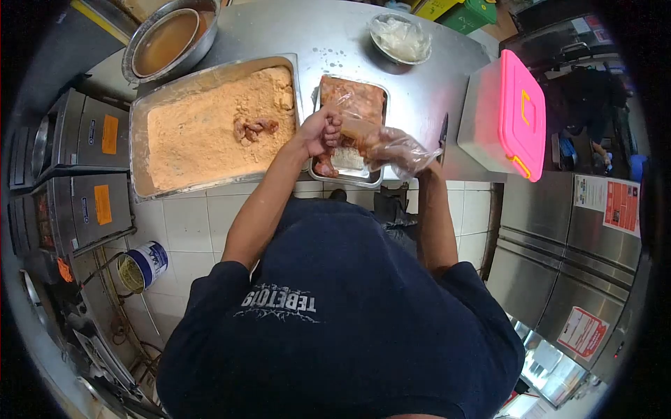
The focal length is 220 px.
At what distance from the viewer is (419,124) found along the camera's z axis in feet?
2.040

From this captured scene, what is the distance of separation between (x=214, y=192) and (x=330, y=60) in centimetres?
111.2

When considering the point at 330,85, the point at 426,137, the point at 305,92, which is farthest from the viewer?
the point at 426,137

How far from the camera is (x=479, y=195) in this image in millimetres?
1616

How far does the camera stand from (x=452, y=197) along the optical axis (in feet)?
5.102

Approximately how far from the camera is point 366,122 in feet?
1.706

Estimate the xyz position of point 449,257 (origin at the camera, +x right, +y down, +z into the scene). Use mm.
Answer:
(236, 90, 364)

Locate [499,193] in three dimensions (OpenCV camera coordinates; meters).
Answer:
(1.483, -0.151, 1.414)

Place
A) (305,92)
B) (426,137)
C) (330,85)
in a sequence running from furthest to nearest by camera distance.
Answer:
(426,137)
(305,92)
(330,85)

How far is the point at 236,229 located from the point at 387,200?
959 mm

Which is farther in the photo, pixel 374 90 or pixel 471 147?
pixel 471 147

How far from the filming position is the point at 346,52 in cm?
55.0

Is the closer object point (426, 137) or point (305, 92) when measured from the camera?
point (305, 92)

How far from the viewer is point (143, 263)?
3.204 ft

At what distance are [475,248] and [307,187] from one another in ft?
5.309

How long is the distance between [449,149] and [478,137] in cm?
11.7

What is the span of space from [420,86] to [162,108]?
85.6 cm

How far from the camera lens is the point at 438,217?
1.178ft

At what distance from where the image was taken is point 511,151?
1.343 feet

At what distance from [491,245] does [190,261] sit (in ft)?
8.327

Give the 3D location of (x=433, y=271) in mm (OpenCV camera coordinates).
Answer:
(176, 100, 317)

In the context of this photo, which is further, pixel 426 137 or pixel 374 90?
pixel 426 137

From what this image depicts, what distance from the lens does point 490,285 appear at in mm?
1548
